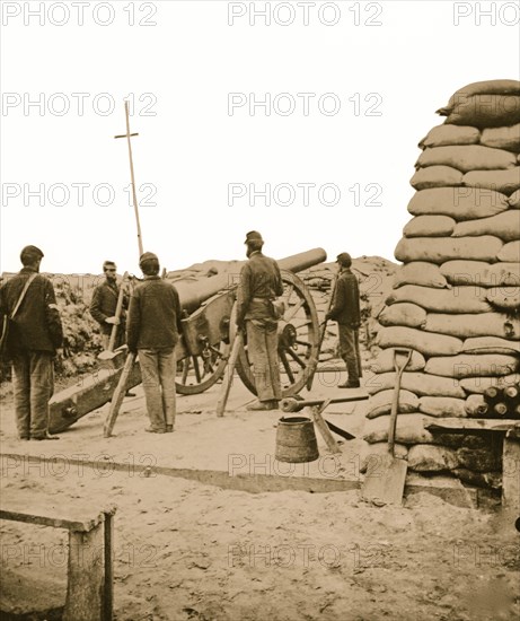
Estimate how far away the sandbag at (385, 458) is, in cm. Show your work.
Edges: (360, 462), (406, 450)
Physical size ≈ 33.4 cm
Apparent size = √((406 - 360)² + (462 - 450)²) = 48 px
Focal length ≈ 640 px
Depth = focal length · physical size / apparent size = 640 · 33.4 / 48 = 445.3 cm
